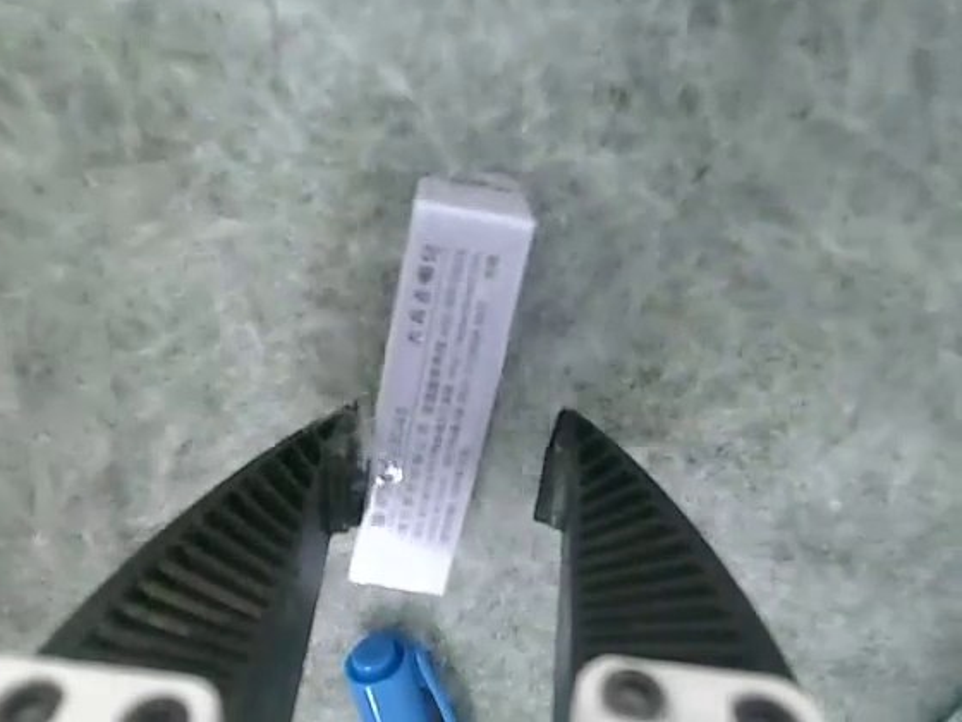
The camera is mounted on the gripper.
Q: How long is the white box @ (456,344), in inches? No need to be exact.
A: I'd say 3 in.
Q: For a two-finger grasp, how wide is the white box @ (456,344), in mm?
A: It's about 17 mm across.
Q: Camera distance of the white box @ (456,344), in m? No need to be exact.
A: It's 0.11 m away.
